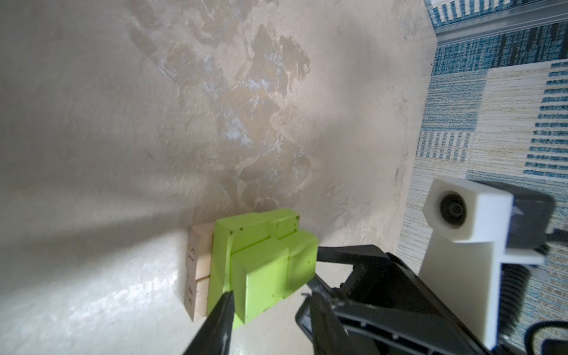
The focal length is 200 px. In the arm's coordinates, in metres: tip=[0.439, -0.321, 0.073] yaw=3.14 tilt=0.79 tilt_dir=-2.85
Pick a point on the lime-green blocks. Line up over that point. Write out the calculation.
Lime-green blocks: at (261, 264)
Spot straight below the gripper: (258, 275)
Gap right in the image ~ 0.003 m
Gap up in the image ~ 0.004 m
Image right, in the arm's axes = (cos(yaw), sin(yaw)) = (cos(3.14), sin(3.14)) = (-1.000, 0.002)
Image up, in the arm's axes = (-sin(yaw), cos(yaw)) = (-0.002, -1.000)
Move = gap right * image right + gap up * image up = 0.003 * (-1.000, 0.002) + 0.004 * (-0.002, -1.000) = (-0.003, -0.004) m
New position = tip + move = (0.439, -0.321) + (-0.003, -0.004) = (0.436, -0.325) m
Length of the move = sqrt((-0.003)**2 + (-0.004)**2) = 0.005 m
Already lined up (within 0.02 m)? 0.005 < 0.02, so yes
